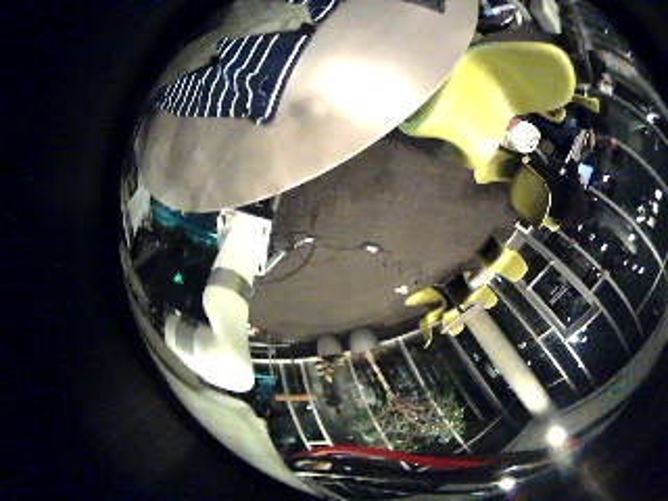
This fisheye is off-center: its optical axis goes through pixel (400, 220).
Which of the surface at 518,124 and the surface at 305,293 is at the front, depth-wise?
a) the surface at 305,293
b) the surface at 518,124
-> b
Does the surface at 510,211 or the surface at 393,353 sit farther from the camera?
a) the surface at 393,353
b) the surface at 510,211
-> a
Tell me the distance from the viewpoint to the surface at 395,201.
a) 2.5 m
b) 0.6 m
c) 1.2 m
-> c
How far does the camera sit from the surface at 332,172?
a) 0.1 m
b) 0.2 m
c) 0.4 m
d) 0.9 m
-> d
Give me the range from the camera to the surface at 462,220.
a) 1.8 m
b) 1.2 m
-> a
